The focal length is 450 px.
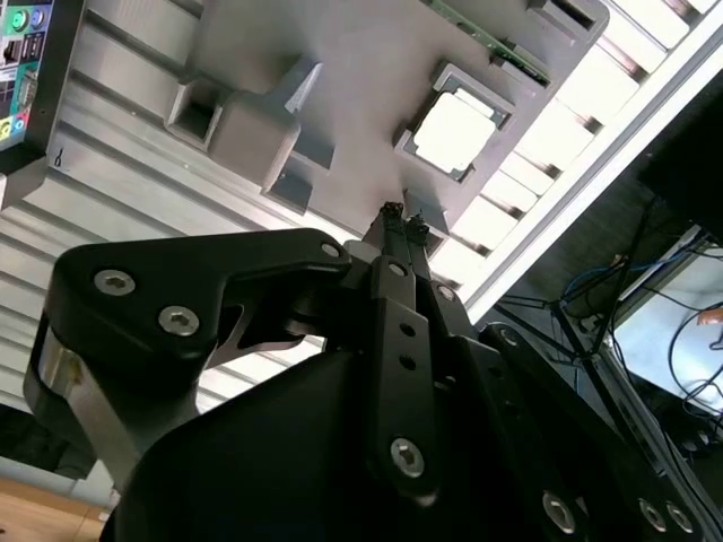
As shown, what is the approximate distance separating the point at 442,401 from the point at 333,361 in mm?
23

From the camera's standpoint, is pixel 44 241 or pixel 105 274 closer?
pixel 105 274

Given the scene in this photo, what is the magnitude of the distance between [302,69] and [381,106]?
6.6cm

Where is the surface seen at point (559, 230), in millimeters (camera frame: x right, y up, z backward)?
(159, 30, -354)

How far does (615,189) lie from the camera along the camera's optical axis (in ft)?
4.063

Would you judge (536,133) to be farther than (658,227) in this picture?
No

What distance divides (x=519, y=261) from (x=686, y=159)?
3.391 ft

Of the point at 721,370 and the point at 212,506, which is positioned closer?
the point at 212,506

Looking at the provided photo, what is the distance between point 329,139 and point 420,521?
0.284 metres

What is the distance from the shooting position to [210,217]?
1.163 feet

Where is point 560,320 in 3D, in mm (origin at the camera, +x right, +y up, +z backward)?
(568, -145, -1261)

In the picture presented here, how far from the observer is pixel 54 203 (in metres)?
0.349

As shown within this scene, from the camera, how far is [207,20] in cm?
27.6

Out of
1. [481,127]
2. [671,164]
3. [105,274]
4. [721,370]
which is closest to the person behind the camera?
[105,274]

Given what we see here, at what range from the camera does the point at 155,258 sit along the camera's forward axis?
84 mm

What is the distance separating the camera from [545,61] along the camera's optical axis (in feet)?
0.926

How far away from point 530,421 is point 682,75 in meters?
0.321

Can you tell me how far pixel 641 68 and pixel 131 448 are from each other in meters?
0.354

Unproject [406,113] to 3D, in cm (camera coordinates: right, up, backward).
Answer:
(3.1, 10.5, -30.2)

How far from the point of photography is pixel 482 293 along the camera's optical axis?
390 millimetres

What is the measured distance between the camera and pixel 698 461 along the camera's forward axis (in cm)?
172.8

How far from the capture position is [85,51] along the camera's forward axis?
0.291m

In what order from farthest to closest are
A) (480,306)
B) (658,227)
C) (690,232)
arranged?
(658,227), (690,232), (480,306)
